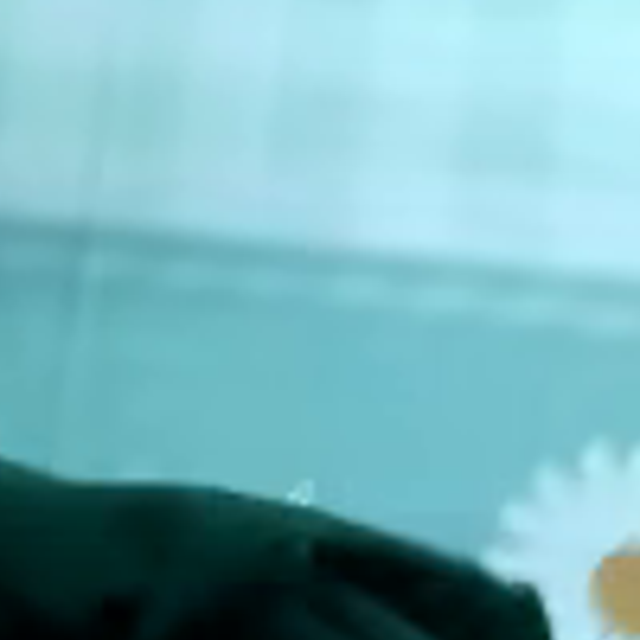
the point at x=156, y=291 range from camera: 61.1 centimetres
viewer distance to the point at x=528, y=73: 65.2 centimetres
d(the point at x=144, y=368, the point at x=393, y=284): 10.8 centimetres
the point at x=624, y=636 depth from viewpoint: 56.5 centimetres
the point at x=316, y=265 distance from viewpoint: 61.7 centimetres
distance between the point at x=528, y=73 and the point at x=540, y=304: 10.7 centimetres
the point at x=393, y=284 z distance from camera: 61.5 centimetres
